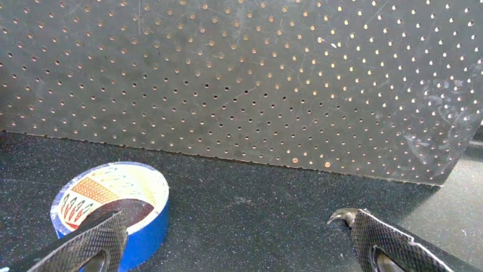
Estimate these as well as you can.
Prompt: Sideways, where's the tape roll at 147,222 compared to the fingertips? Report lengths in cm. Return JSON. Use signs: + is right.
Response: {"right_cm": -7.5}

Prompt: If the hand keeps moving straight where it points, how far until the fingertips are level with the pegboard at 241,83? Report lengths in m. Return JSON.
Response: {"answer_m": 0.244}

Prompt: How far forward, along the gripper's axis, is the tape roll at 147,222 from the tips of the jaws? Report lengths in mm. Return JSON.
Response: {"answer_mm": 66}

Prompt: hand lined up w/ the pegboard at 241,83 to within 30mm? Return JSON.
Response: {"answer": true}

